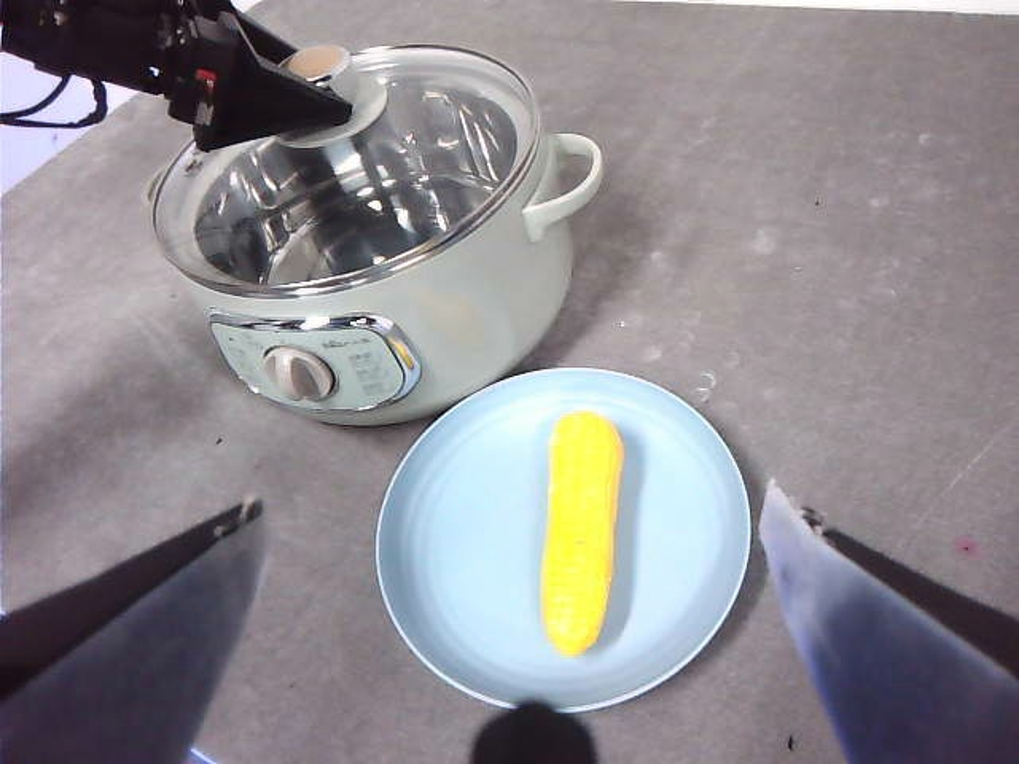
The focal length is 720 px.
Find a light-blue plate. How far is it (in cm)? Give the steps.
Location: (462, 521)
Edges: (378, 540), (749, 540)
Span in the image = 749 - 378 = 371 px
Actual span ≈ 19.7 cm
Distance = focal length * actual span / span in the image = 720 * 19.7 / 371 = 38.2 cm
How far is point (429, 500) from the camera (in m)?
0.421
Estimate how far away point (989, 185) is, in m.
0.506
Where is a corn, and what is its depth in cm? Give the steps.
Location: (585, 446)
Edges: (573, 655), (588, 412)
Span in the image = sqrt((588 - 573)^2 + (655 - 412)^2) = 243 px
Actual span ≈ 12.9 cm
Distance = focal length * actual span / span in the image = 720 * 12.9 / 243 = 38.2 cm
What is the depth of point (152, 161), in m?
0.755
